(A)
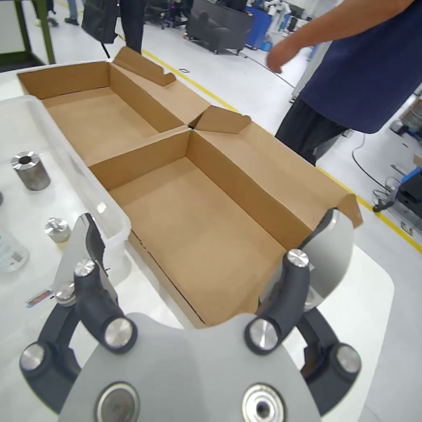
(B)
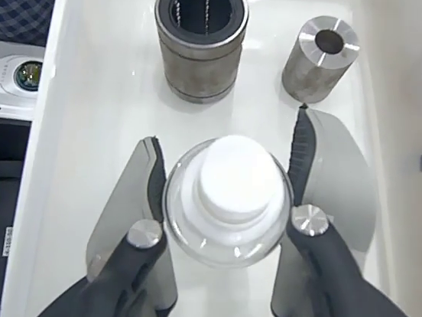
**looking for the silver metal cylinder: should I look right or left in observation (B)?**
right

